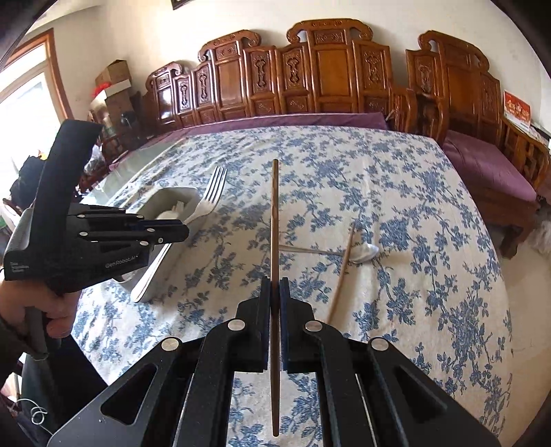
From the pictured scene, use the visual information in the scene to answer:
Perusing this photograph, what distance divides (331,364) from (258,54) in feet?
5.09

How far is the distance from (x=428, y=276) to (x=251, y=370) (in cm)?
25.4

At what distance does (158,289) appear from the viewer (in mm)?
274

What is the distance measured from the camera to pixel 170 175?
556mm

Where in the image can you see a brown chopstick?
(274, 213)

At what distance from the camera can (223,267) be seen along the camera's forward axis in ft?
0.94

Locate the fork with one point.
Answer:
[210, 199]

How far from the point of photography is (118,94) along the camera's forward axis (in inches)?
51.04

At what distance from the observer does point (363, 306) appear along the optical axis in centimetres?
21.3

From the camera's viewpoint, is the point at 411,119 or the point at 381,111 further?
the point at 381,111

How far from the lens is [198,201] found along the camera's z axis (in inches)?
13.48

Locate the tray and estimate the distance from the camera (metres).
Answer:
[172,196], 0.391 metres

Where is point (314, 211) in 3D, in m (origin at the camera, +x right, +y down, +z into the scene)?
(0.065, -0.032, 0.335)

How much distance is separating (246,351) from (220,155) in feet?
1.93

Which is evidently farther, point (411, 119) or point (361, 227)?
point (411, 119)

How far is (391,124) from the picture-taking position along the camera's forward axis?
847 millimetres

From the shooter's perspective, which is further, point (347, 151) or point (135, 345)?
point (347, 151)

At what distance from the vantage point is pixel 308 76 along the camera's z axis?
1017mm

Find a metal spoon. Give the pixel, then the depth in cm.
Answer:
[362,253], 25.8 cm

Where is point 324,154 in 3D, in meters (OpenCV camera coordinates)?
(0.120, -0.186, 0.473)

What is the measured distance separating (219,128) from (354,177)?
1136 mm
